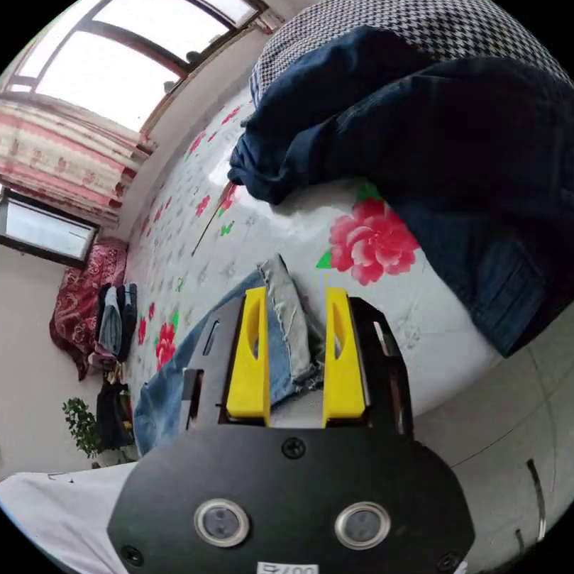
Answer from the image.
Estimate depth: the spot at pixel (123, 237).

172.1 centimeters

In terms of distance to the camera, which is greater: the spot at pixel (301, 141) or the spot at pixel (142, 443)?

the spot at pixel (142, 443)

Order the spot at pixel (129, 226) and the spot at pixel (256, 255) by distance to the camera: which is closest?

the spot at pixel (256, 255)

